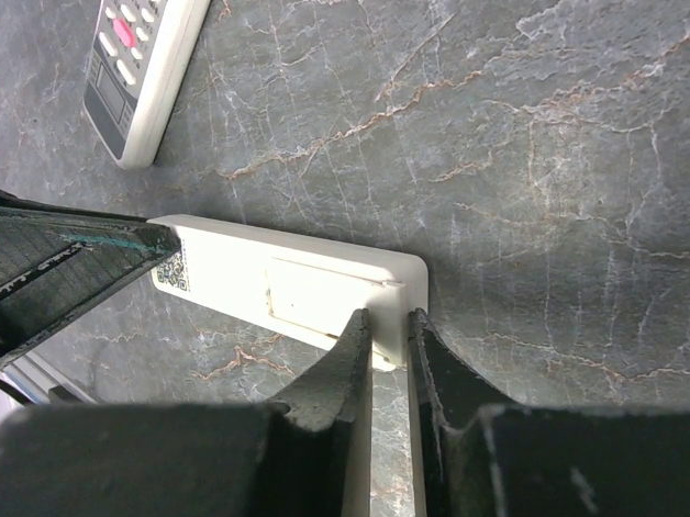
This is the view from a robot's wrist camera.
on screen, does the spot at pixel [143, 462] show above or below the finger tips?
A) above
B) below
B) below
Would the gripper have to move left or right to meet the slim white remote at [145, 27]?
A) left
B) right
A) left
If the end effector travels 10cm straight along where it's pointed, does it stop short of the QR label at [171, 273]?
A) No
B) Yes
A) No
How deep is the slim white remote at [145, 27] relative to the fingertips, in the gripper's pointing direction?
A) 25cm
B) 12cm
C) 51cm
B) 12cm
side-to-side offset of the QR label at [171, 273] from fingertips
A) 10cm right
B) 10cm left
B) 10cm left
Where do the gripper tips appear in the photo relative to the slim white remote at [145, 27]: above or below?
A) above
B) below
B) below
